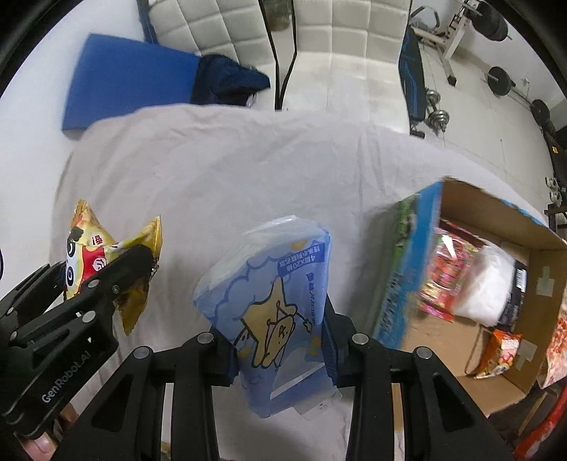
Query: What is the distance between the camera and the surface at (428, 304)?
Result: 21.0 cm or so.
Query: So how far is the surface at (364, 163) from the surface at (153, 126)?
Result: About 35.1 cm apart.
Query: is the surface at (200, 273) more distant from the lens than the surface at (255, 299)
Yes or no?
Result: yes
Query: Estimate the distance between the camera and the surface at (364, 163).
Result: Somewhere near 25.8 cm.
